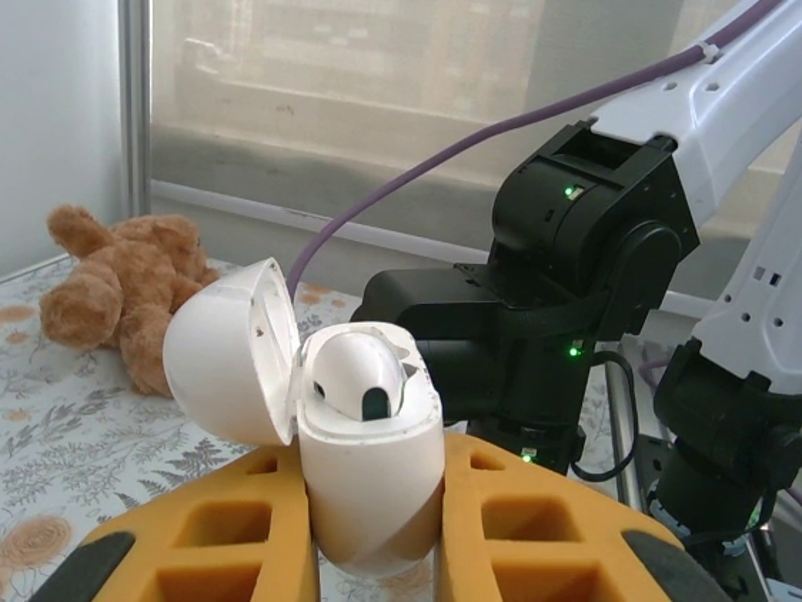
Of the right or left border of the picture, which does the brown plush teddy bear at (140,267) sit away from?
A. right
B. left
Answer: A
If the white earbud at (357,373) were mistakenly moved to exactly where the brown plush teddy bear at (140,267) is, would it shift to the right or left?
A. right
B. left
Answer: B
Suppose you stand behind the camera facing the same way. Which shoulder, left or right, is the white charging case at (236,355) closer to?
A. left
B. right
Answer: A
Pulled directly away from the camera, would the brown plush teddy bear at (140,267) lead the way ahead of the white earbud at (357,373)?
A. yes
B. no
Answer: A
